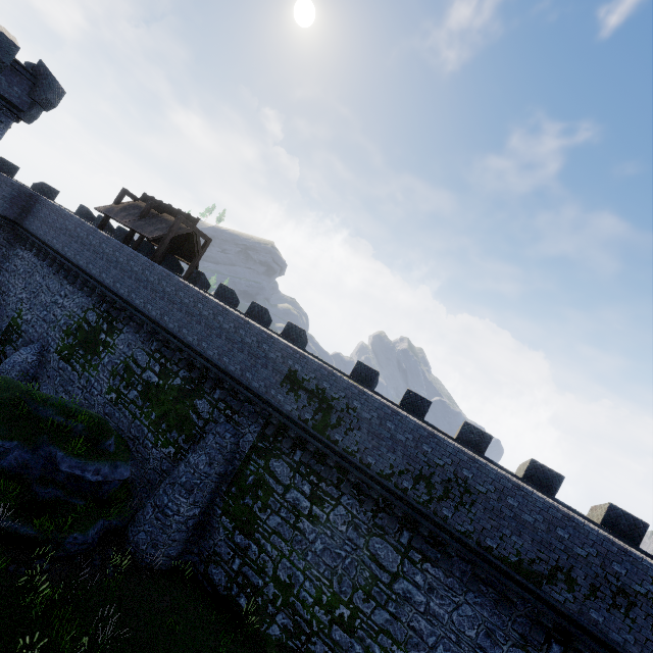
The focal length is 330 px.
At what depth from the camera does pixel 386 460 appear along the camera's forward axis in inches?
479

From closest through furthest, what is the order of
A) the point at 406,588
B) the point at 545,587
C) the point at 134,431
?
the point at 545,587, the point at 406,588, the point at 134,431

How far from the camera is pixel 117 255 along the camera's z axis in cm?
1958

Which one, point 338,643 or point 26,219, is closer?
point 338,643

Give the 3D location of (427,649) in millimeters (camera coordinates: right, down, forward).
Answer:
(3326, 10687, 10805)

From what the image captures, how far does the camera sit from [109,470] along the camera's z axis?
43.4ft

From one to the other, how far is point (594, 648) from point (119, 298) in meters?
24.2

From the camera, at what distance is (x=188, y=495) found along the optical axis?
13555 millimetres

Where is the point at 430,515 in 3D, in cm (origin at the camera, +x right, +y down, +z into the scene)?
(356, 651, 1123)

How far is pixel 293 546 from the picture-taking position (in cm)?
1289

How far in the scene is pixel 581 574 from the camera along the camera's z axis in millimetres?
9727

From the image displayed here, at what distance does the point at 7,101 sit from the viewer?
1902cm

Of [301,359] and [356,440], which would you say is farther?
[301,359]

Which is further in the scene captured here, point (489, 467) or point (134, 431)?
point (134, 431)

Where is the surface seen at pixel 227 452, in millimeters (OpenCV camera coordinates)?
(-4368, 5533, 14336)

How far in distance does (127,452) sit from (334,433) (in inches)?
389

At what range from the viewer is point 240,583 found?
13.2 metres

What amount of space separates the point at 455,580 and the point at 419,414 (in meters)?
6.64

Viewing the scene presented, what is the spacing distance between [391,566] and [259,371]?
8974mm

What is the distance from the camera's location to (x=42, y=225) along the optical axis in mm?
22750

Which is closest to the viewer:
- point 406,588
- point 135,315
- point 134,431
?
point 406,588

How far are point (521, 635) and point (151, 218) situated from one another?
1048 inches

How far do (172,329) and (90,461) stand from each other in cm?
676
